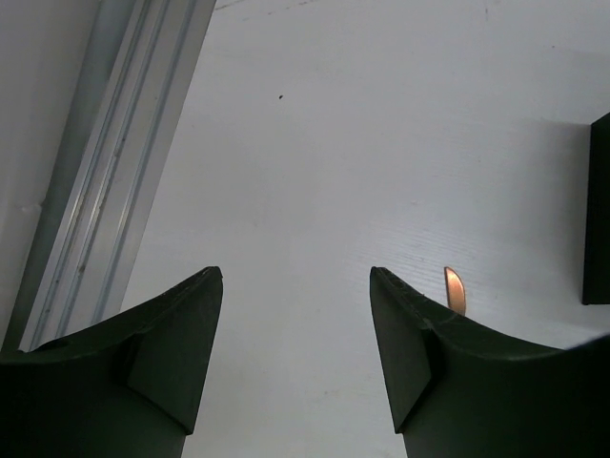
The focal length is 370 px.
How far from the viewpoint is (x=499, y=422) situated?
5.3 centimetres

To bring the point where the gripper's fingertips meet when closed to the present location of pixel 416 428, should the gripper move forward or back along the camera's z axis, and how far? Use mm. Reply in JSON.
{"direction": "back", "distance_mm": 63}

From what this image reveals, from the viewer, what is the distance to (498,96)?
0.385m

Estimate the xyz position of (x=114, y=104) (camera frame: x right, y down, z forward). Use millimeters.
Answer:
(-211, -142, 404)

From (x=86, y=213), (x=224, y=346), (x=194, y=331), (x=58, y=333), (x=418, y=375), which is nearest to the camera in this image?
(x=418, y=375)

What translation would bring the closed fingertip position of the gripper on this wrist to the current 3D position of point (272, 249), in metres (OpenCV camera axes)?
(-0.028, -0.002, 0.201)

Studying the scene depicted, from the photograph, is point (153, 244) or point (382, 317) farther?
point (153, 244)

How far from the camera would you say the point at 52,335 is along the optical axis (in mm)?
355

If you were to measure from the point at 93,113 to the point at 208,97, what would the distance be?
0.163m

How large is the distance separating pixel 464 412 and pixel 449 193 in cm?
33.0

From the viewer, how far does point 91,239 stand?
371 millimetres

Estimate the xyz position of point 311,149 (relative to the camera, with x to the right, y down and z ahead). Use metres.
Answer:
(0.003, -0.084, 0.370)

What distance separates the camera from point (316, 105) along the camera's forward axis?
0.380m

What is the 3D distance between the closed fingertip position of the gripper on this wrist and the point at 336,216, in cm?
21.4

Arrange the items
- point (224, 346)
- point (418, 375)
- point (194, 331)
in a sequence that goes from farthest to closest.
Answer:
point (224, 346) → point (194, 331) → point (418, 375)

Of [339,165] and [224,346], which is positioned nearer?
[224,346]

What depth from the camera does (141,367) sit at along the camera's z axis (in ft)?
0.258

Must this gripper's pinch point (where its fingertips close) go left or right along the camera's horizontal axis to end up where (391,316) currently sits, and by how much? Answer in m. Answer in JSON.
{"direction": "right", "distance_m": 0.030}

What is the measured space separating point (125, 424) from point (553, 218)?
0.403m

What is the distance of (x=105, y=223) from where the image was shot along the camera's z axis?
14.60 inches

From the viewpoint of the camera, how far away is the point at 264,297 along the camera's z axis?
34.2cm

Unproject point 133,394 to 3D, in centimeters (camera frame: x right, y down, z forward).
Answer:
(-3.5, 3.2, 7.5)

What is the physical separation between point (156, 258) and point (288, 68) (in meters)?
0.233

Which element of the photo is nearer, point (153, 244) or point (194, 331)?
point (194, 331)

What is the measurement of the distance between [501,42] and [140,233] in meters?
0.427

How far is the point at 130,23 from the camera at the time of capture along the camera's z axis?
429mm
